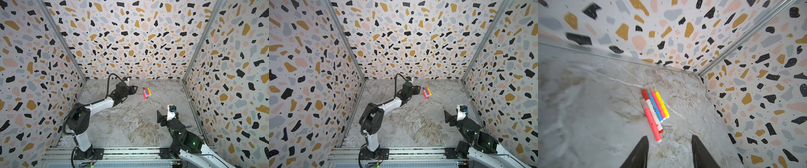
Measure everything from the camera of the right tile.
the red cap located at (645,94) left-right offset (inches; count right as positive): -3
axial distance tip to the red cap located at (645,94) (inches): 9
